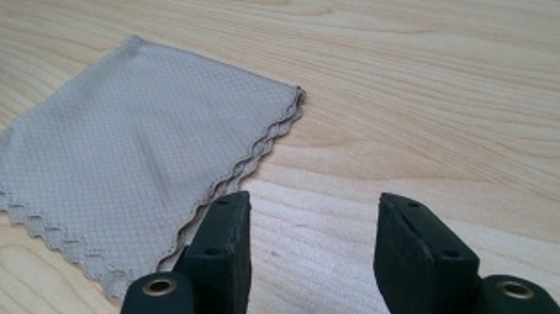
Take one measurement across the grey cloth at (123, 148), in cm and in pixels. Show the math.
Actual size ~ 13.0 cm
Edge pixels: (36, 236), (212, 61)
Apparent size = sqrt((212 - 36)**2 + (236 - 61)**2) = 248 px
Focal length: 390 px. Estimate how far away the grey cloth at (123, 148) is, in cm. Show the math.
Distance from the camera = focal length * actual size / apparent size = 390 * 13.0 / 248 = 20.4 cm
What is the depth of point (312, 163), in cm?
17.5
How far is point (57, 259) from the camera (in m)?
0.164
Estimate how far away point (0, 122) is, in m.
0.225
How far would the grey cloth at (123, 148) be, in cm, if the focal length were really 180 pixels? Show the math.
Distance from the camera = focal length * actual size / apparent size = 180 * 13.0 / 248 = 9.4 cm
